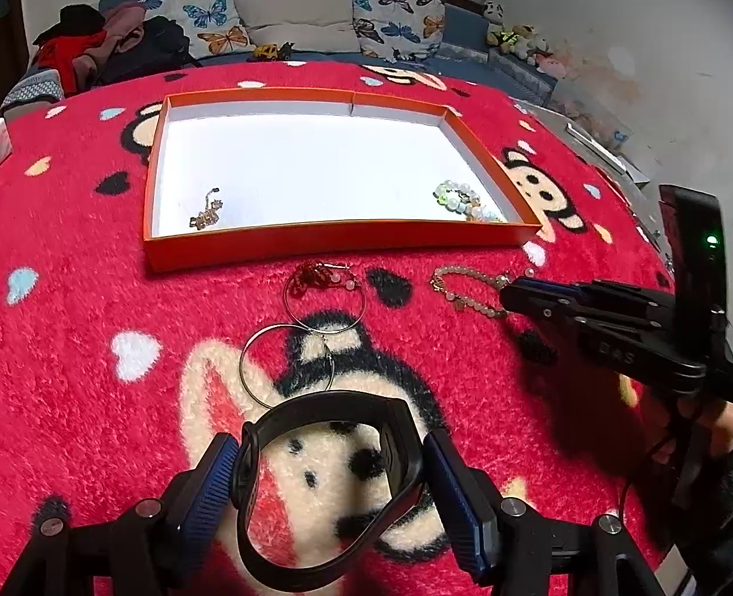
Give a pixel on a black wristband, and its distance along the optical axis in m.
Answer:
(324, 572), 0.079 m

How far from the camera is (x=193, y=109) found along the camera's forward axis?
0.885ft

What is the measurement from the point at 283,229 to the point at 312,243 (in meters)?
0.03

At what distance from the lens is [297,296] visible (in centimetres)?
20.5

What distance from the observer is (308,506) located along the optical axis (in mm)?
142

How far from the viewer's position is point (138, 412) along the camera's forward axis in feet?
0.47

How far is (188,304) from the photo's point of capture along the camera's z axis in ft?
0.60

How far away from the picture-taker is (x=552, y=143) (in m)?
0.49

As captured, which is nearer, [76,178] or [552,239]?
[76,178]

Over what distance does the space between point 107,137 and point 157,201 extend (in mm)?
153

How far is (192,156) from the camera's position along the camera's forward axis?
25.0cm

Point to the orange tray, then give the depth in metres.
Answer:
(330, 239), 0.216 metres

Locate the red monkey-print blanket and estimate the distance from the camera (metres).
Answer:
(40,346), 0.141 metres

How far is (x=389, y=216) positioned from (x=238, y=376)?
16.3 cm

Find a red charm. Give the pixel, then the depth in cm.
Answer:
(309, 277), 21.4 cm

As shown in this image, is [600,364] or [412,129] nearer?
[600,364]

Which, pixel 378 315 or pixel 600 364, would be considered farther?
pixel 378 315

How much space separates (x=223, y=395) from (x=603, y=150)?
0.82 m

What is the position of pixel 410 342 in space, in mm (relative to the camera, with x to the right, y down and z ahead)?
(26, 26, 206)

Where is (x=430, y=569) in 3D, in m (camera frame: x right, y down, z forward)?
(0.036, 0.131, 0.136)

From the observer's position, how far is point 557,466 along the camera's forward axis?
0.19 meters
